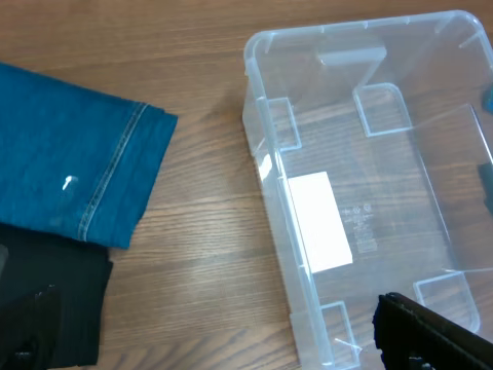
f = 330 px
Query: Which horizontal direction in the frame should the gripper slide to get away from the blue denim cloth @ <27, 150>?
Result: right
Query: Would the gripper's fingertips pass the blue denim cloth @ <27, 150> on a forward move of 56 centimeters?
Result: yes
